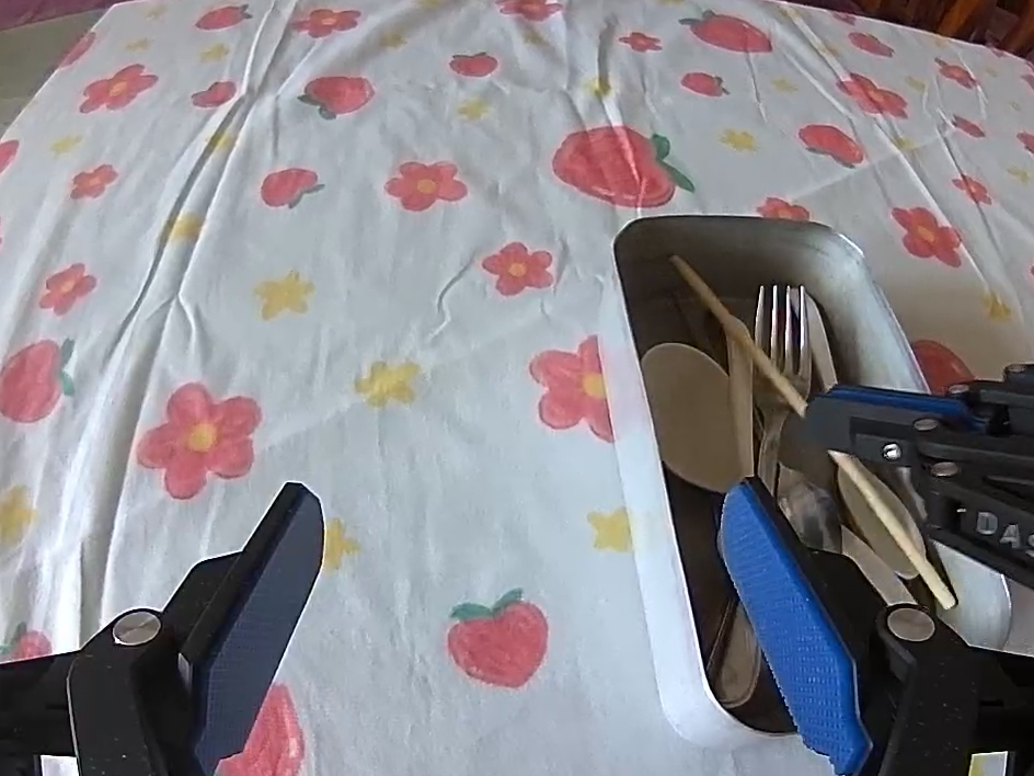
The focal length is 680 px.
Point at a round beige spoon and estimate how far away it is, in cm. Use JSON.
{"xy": [686, 395], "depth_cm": 25.5}
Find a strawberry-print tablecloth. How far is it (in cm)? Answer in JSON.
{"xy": [308, 230], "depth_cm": 34.1}
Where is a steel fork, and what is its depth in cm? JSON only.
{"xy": [784, 318], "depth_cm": 28.1}
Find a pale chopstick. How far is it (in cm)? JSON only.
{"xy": [730, 323], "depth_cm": 28.0}
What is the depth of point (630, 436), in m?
0.240
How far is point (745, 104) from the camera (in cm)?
45.7
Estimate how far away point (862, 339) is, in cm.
28.0
